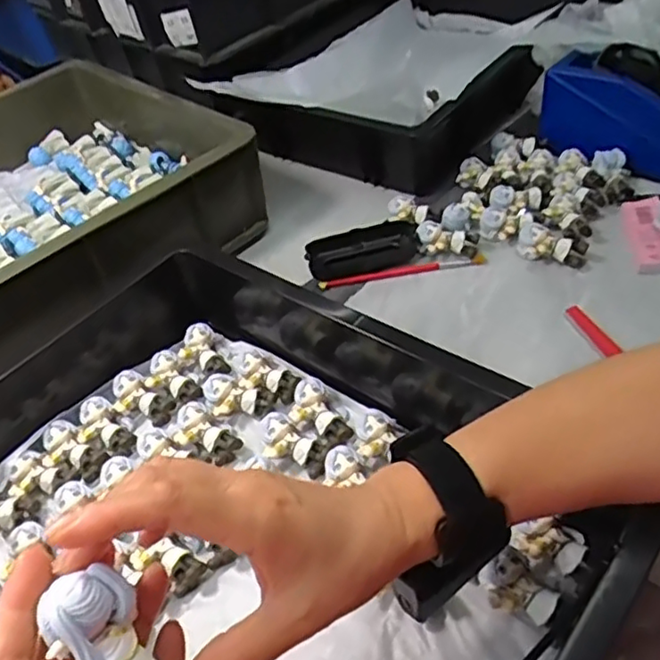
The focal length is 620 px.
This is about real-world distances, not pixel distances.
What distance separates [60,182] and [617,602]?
684 mm

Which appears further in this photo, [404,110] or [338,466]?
[404,110]

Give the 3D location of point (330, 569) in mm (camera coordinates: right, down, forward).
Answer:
(0, 99, 259)

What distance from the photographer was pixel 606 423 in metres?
0.294

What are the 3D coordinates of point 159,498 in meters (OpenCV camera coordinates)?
(-0.064, 0.063, 0.234)

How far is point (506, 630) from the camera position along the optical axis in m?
0.365

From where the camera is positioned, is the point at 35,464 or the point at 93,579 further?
the point at 35,464

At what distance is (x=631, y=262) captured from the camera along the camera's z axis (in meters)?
0.517

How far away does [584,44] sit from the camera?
534 millimetres

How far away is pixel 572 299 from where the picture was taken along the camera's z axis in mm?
517

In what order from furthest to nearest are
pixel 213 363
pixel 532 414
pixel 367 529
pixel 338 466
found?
1. pixel 213 363
2. pixel 338 466
3. pixel 532 414
4. pixel 367 529

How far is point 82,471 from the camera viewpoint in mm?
481

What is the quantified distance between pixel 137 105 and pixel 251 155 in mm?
216

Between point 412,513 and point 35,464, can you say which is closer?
point 412,513

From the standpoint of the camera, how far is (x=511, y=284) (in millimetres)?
547

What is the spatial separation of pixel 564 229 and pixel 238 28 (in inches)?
16.88

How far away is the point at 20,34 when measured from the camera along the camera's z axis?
1.602 meters

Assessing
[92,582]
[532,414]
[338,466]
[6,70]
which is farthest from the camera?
[6,70]

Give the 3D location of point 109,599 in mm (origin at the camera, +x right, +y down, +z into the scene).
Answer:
(-81, 99, 228)

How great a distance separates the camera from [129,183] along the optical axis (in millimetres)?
695

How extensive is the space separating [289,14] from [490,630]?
0.689 metres

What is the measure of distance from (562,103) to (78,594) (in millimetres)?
557

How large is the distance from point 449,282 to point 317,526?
35.0 centimetres
